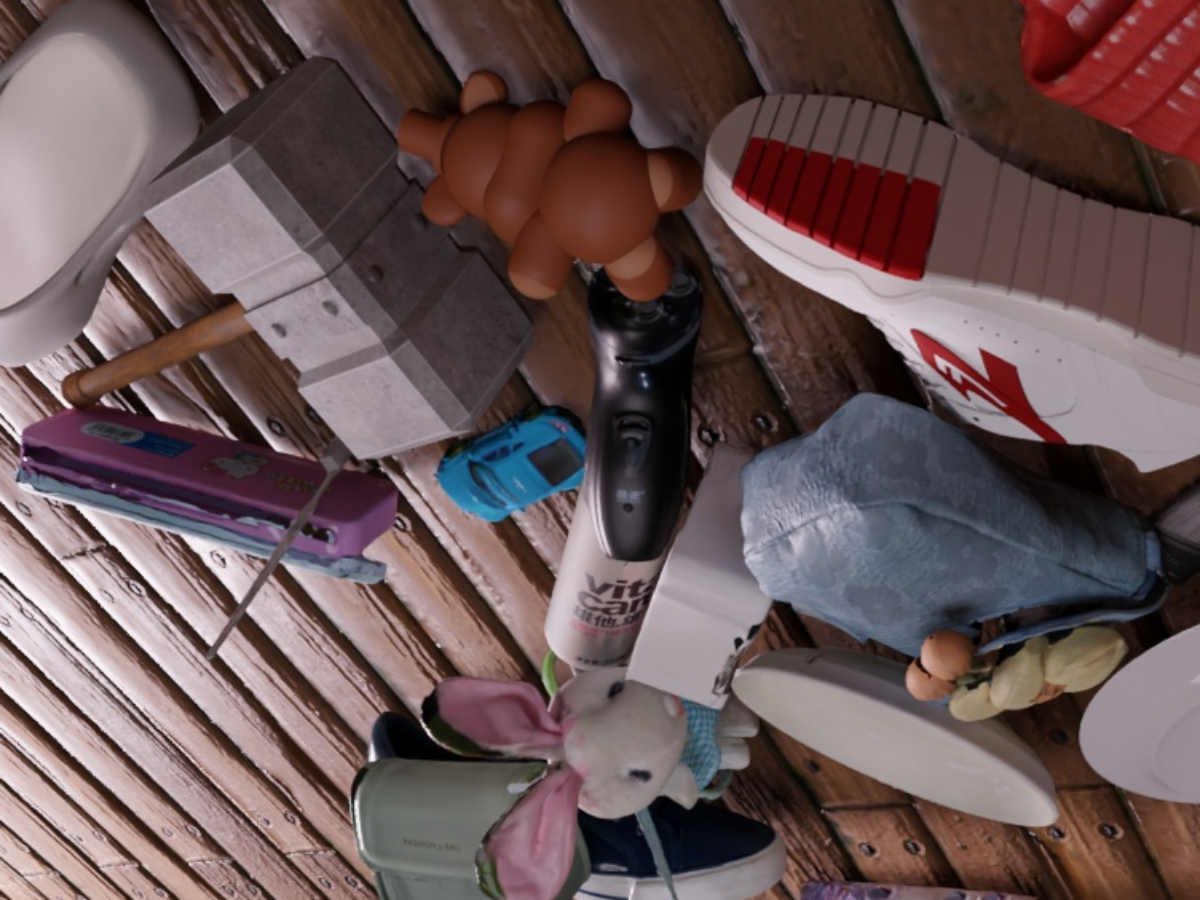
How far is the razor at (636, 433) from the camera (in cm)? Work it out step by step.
Opposite edges: (646, 302), (640, 563)
Actual span parallel to the image plane ≈ 12.1 cm
Span in pixels = √((646 − 640)² + (563 − 302)²) = 261 px
Focal length ≈ 1460 px
Depth = focal length × actual span / span in pixels = 1460 × 12.1 / 261 = 67.7 cm
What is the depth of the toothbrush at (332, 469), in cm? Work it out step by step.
Opposite edges: (344, 443), (205, 654)
Actual span parallel to the image plane ≈ 13.0 cm
Span in pixels = √((344 − 205)² + (654 − 443)²) = 253 px
Depth = focal length × actual span / span in pixels = 1460 × 13.0 / 253 = 75.0 cm
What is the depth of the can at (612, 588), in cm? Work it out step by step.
Opposite edges: (591, 490), (546, 643)
Actual span parallel to the image plane ≈ 8.5 cm
Span in pixels = √((591 − 546)² + (643 − 490)²) = 159 px
Depth = focal length × actual span / span in pixels = 1460 × 8.5 / 159 = 78.1 cm
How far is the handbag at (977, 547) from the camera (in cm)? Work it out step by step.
Opposite edges: (770, 446), (1130, 618)
Actual span parallel to the image plane ≈ 17.6 cm
Span in pixels = √((1130 − 770)² + (618 − 446)²) = 399 px
Depth = focal length × actual span / span in pixels = 1460 × 17.6 / 399 = 64.4 cm
